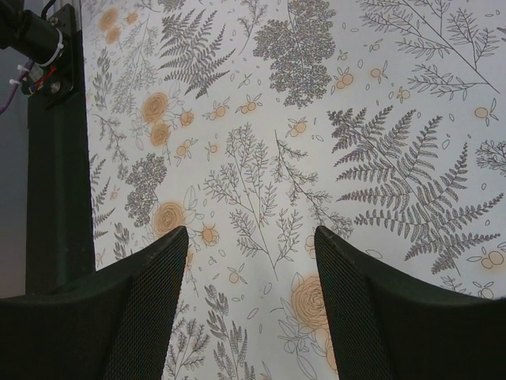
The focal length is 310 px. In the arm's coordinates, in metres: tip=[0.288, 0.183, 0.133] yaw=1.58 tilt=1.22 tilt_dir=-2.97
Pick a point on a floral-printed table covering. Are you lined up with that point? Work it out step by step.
Floral-printed table covering: at (251, 123)
Spot straight below the gripper: (310, 258)
Error right in the image: about -0.052 m
Error up in the image: about 0.135 m
Image right, in the arm's axes = (cos(yaw), sin(yaw)) = (cos(1.58), sin(1.58)) = (-0.009, 1.000)
Image up, in the arm's axes = (-sin(yaw), cos(yaw)) = (-1.000, -0.009)
Move = error right * image right + error up * image up = -0.052 * (-0.009, 1.000) + 0.135 * (-1.000, -0.009) = (-0.135, -0.053) m
Goal = tip + move = (0.288, 0.183) + (-0.135, -0.053) = (0.153, 0.130) m
Distance to move = sqrt((-0.135)^2 + (-0.053)^2) = 0.145 m
Lined up (within 0.02 m)? 0.145 >= 0.02, so no
